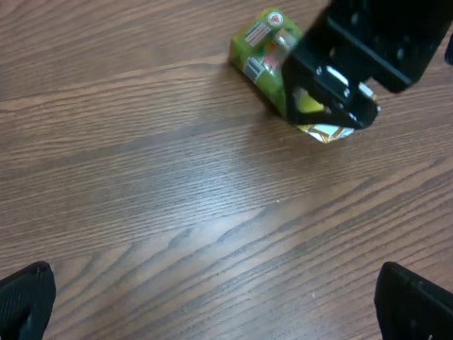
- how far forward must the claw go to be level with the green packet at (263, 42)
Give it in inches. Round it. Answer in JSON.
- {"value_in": 9}
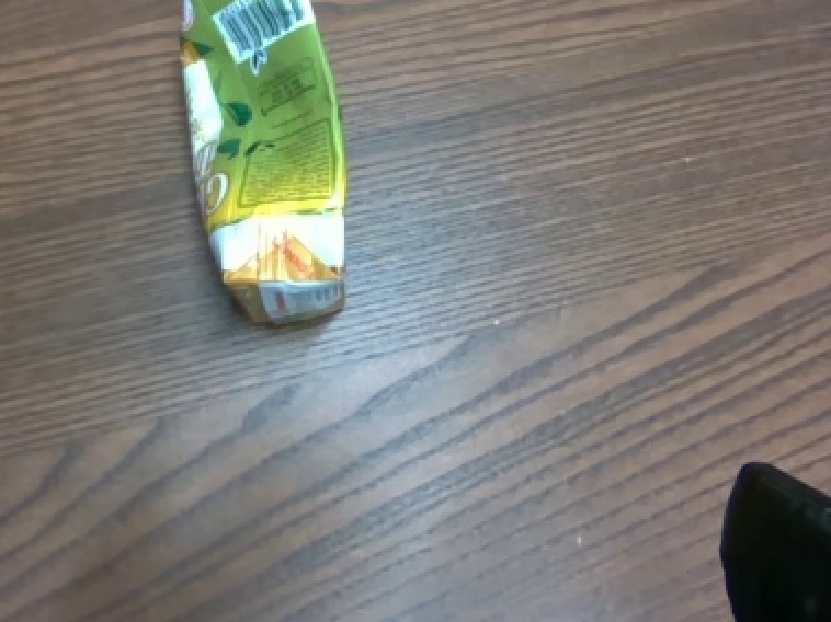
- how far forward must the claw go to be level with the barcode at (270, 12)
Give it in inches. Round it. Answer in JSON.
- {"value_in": 7}
